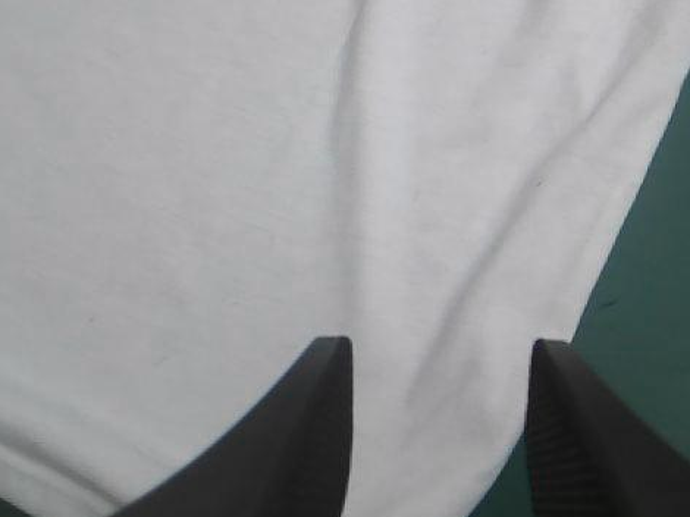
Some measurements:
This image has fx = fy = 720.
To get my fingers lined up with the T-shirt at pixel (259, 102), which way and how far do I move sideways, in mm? left: 78
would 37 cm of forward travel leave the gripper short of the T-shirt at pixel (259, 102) Nope
